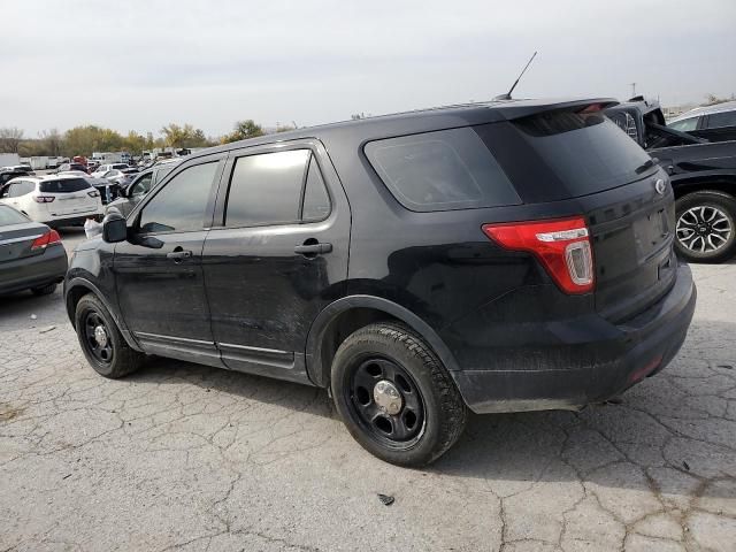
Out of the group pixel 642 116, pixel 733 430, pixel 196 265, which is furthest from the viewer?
pixel 642 116

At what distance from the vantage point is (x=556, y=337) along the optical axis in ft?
7.86

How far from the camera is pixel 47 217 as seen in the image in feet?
46.2

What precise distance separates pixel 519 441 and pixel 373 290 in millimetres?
1225

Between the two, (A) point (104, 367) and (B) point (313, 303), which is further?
(A) point (104, 367)

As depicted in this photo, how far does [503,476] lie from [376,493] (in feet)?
2.09

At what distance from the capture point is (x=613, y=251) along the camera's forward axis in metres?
2.48

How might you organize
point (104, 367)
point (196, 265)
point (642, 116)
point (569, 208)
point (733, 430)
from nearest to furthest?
1. point (569, 208)
2. point (733, 430)
3. point (196, 265)
4. point (104, 367)
5. point (642, 116)

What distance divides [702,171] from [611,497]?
492 cm

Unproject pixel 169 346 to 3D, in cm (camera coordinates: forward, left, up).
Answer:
(405, 143, -51)

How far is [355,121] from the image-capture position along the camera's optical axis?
120 inches

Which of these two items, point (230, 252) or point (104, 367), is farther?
point (104, 367)

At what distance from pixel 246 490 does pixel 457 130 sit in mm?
2093

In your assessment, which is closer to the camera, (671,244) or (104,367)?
(671,244)

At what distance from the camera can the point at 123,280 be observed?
4203 mm

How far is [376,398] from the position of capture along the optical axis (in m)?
2.96

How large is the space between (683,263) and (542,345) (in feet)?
4.90

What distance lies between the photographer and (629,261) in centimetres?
257

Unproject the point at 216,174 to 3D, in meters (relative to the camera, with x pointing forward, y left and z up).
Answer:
(3.64, 0.98, 0.66)

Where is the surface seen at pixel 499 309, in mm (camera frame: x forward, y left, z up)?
(2461, -575, -148)

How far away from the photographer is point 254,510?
2.75 metres

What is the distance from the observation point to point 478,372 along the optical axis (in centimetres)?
257

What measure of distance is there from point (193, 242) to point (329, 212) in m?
1.14
